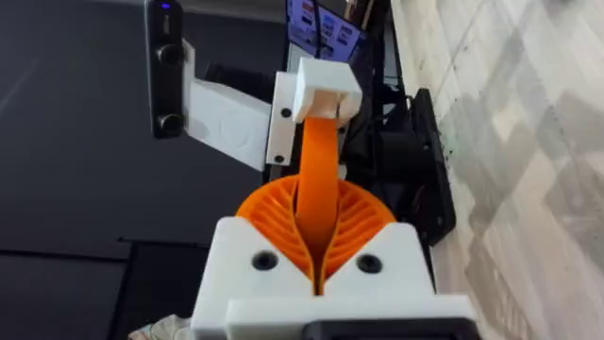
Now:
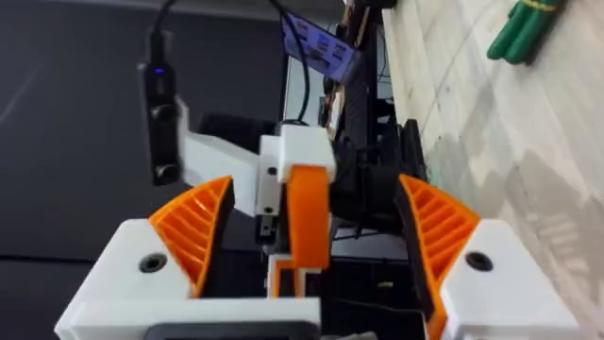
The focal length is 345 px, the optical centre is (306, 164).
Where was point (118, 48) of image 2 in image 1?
[116, 43]
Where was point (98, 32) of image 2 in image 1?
[96, 27]
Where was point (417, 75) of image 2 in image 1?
[430, 43]
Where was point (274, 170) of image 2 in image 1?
[288, 111]
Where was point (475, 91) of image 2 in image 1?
[498, 42]
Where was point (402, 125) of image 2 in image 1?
[412, 96]
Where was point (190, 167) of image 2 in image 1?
[195, 118]
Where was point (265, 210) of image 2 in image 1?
[275, 158]
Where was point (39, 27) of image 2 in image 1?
[35, 21]
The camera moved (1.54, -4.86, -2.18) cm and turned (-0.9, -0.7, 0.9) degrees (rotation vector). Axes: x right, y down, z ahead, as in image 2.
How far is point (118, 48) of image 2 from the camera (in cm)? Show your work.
In image 1: (116, 43)
Lens distortion: small
Corrected for the turn = (116, 43) rotated by (0.9, 0.7, -0.9) degrees = (119, 41)
Parallax in y = 41 - 48 = -7 px, too small to triangulate
Depth by eye: about 277.8 cm
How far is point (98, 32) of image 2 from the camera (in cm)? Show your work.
In image 1: (96, 27)
Lens distortion: small
Corrected for the turn = (96, 27) rotated by (0.9, 0.7, -0.9) degrees = (98, 25)
Parallax in y = 25 - 32 = -7 px, too small to triangulate
Depth by eye: about 283.7 cm
